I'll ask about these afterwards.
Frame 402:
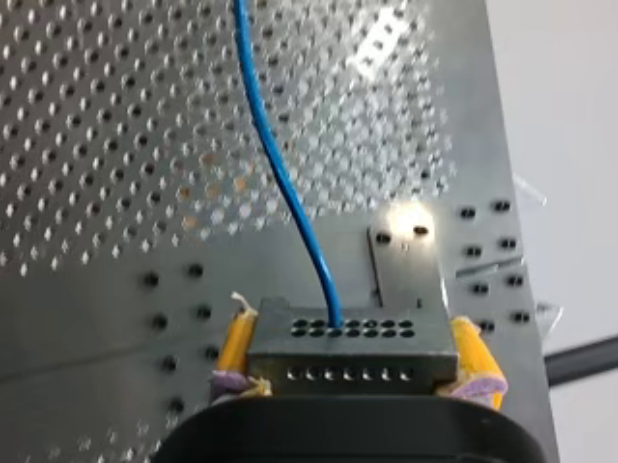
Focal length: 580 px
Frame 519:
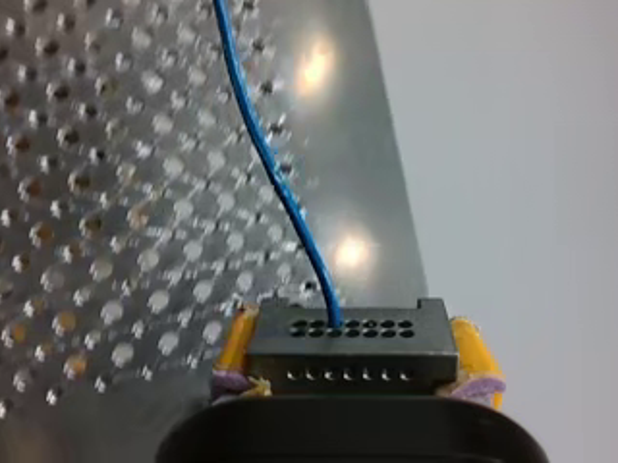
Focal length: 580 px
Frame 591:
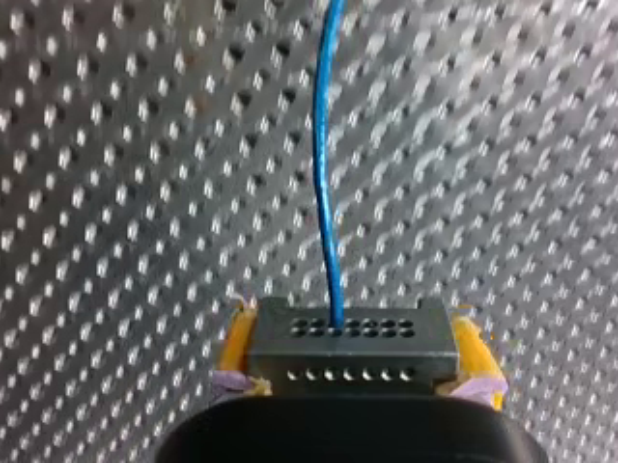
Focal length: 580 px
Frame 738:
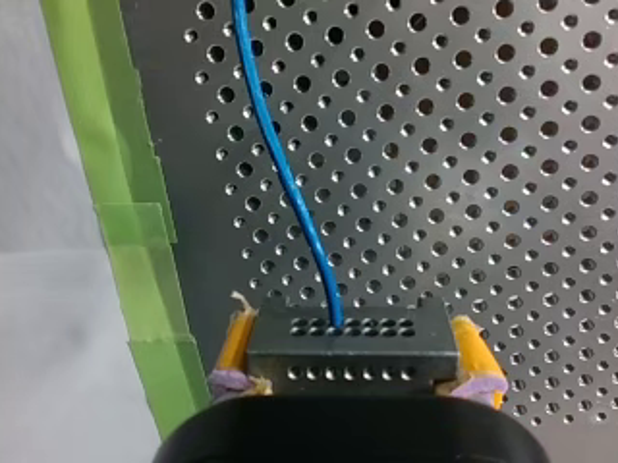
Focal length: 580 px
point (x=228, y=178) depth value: 32.0 cm.
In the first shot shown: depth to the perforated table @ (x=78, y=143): 40.4 cm.
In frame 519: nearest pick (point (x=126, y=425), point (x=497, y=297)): Point (x=126, y=425).
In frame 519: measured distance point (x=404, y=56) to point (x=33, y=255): 20.6 cm.
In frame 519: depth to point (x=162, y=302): 26.8 cm.
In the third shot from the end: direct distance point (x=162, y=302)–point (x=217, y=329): 2.7 cm.
